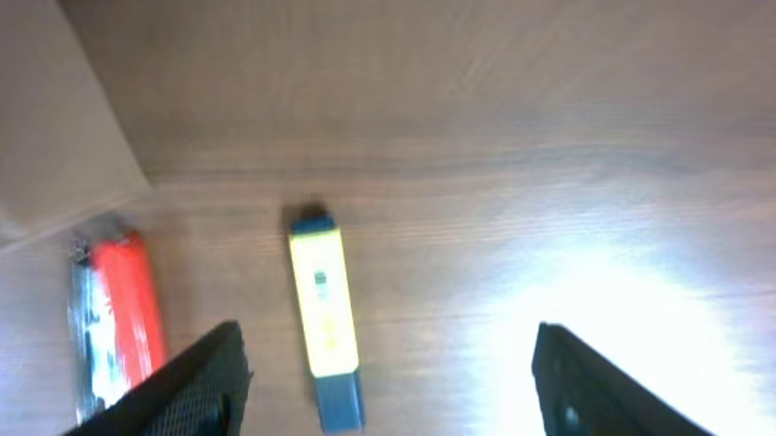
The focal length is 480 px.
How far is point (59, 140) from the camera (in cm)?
18.8
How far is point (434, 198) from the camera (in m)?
0.256
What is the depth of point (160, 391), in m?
0.065
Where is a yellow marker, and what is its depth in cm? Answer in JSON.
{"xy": [317, 254], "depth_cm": 24.2}
